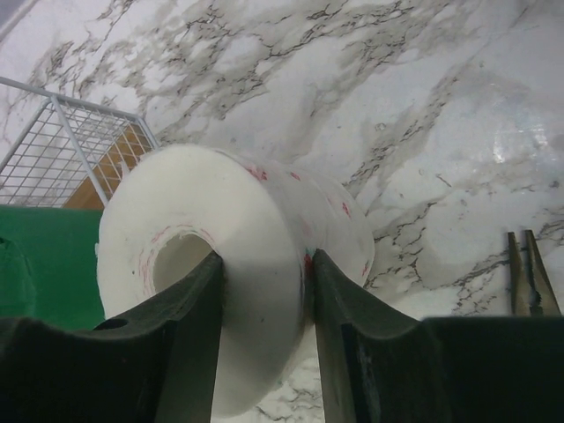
**Measured from the camera, is the point at (180, 226) farther than the point at (210, 267)? Answer yes or no.**
yes

**Measured from the camera, is the point at (298, 316) farther than the point at (152, 234)? Answer yes or no.**
no

**Measured from the camera, is the point at (45, 256) farther than the point at (31, 62)? Answer yes or no.**
no

